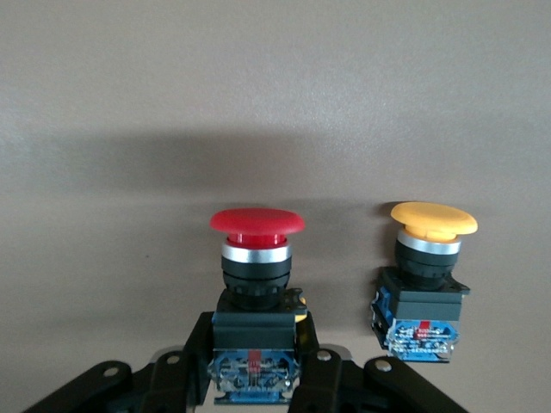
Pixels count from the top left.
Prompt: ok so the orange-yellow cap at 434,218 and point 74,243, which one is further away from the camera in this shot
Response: point 74,243

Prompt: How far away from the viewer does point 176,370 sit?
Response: 10.9 cm

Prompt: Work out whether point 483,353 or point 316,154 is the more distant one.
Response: point 483,353

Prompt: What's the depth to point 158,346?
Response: 19.3 cm

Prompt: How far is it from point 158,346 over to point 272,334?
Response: 9.6 cm

